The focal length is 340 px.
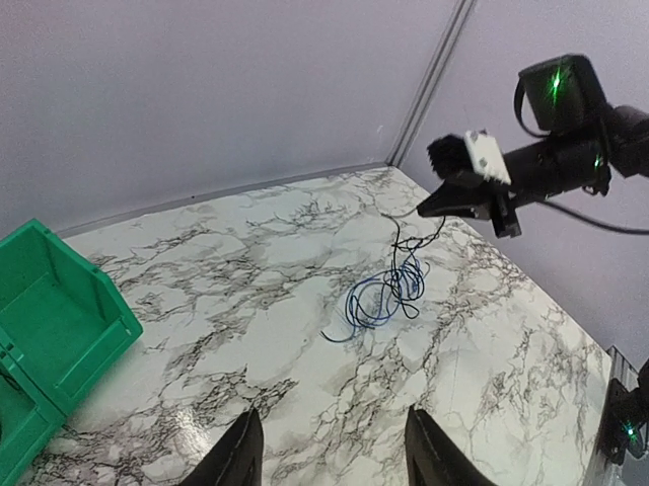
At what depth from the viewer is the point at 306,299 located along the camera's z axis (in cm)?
43.7

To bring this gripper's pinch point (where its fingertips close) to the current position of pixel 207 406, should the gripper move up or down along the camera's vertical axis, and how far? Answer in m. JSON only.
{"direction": "down", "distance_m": 0.099}

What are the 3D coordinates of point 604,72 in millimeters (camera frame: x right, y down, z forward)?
(543, -352, 463)

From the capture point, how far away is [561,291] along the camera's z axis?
2.150 ft

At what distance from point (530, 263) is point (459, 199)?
51.7cm

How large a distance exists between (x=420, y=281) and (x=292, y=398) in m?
0.289

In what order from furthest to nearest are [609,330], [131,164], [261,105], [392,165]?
[392,165]
[609,330]
[261,105]
[131,164]

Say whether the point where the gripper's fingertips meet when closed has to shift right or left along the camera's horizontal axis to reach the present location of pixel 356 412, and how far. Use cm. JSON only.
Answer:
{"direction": "right", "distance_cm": 2.6}

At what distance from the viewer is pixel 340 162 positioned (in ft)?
2.465

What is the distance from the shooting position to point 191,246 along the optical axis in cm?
44.0

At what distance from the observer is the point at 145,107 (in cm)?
37.6

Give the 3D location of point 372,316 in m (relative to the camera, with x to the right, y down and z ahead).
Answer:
(0.056, 0.088, 0.448)

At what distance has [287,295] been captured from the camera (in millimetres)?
431

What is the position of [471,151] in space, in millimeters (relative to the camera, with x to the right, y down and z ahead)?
(109, -77, 243)

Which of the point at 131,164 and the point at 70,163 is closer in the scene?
the point at 70,163

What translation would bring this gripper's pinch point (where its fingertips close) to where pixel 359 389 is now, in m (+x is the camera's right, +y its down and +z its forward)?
(0.031, 0.102, 0.267)

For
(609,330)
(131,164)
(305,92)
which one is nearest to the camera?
(131,164)

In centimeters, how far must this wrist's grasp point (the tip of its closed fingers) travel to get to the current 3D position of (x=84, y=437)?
28.6

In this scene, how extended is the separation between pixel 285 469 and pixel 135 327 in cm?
19.8

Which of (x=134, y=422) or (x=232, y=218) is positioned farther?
(x=232, y=218)

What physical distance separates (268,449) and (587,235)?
71.1 centimetres

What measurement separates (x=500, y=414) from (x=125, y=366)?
0.453 meters

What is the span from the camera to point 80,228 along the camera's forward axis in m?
0.393

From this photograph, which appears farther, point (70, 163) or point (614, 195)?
point (614, 195)

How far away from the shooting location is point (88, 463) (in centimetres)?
20.9

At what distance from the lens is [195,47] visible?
365mm

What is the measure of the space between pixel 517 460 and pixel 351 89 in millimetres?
666
